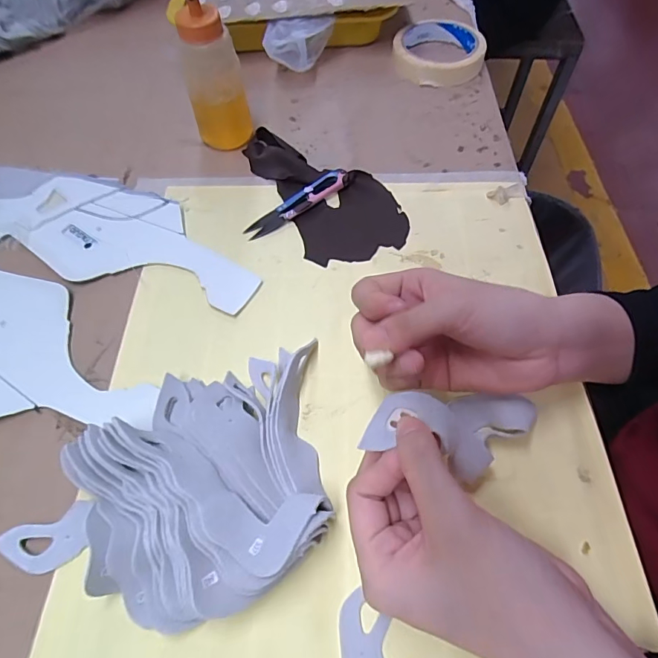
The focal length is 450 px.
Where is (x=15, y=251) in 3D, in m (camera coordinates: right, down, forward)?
(-0.250, -0.063, 0.356)

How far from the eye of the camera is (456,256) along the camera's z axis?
34.6 cm

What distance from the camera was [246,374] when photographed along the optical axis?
307 millimetres

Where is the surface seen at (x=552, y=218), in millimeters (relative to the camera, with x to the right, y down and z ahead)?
(451, -223, 877)

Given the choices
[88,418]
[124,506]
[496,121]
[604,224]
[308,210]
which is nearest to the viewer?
[124,506]

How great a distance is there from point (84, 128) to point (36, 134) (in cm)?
4.6

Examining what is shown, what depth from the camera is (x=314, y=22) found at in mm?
429

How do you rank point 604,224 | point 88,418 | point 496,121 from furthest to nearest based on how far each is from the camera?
point 604,224 > point 496,121 > point 88,418

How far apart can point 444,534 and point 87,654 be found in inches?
7.54

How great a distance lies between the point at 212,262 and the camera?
34.6 centimetres

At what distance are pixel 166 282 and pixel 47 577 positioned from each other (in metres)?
0.19

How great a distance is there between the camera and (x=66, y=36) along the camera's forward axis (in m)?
0.50

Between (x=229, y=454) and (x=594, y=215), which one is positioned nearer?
(x=229, y=454)

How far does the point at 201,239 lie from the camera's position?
35.7cm

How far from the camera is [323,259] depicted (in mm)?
345

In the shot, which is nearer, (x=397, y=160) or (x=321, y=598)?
(x=321, y=598)

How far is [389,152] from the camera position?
40.3 centimetres

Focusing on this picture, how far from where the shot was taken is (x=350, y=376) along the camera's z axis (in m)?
0.30

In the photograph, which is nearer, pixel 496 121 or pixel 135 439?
pixel 135 439

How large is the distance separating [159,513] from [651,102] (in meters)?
2.23

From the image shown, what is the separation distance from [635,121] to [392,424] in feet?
6.70

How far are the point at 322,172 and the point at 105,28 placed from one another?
371 mm

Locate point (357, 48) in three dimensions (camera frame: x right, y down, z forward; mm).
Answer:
(33, -318, 483)
